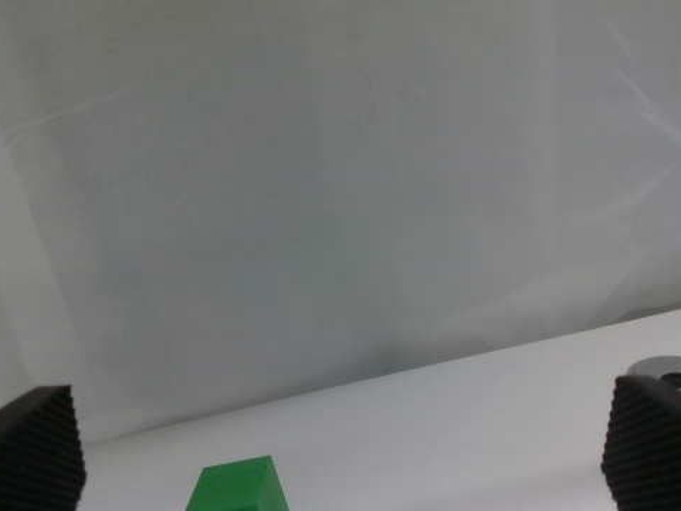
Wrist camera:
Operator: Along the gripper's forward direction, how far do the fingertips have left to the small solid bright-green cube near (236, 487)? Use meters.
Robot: 0.236 m
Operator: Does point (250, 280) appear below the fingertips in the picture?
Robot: no
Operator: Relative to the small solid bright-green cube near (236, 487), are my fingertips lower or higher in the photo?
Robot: higher
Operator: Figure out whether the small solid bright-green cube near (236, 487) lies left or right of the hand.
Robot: left
